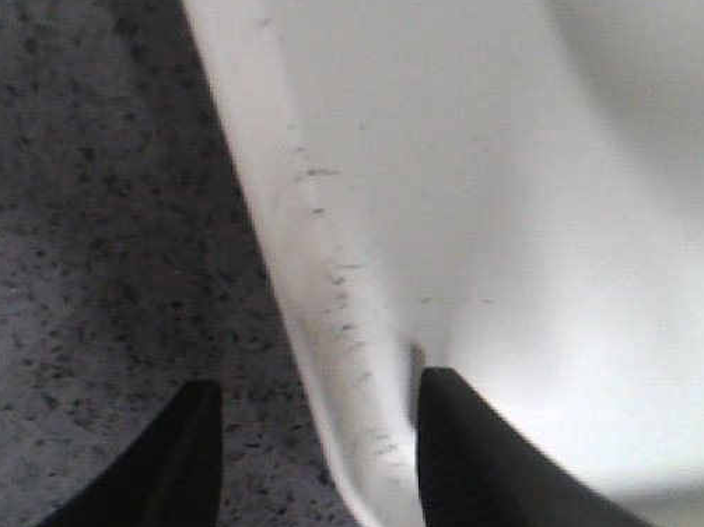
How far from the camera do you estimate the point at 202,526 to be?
4.00 inches

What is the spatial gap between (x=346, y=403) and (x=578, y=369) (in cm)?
4.3

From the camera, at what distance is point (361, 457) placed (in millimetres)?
137

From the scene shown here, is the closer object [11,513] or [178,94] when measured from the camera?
[178,94]

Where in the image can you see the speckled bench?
[38, 220]

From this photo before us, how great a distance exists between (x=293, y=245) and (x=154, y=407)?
47mm

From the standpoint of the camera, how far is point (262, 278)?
0.129m

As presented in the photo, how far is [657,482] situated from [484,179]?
6.6cm

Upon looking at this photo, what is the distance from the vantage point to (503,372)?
130 mm

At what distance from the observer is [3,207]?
0.428 ft

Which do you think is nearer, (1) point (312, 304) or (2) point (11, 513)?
(1) point (312, 304)

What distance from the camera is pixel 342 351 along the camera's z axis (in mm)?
130

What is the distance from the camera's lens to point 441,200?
12.2 cm

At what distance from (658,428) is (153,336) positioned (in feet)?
0.316

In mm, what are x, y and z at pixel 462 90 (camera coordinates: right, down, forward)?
(18, -29, 116)

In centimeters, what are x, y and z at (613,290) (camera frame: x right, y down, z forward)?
(4.6, 0.5, 12.6)

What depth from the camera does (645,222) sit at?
12.3 cm

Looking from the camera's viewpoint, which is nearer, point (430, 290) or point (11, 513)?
point (430, 290)
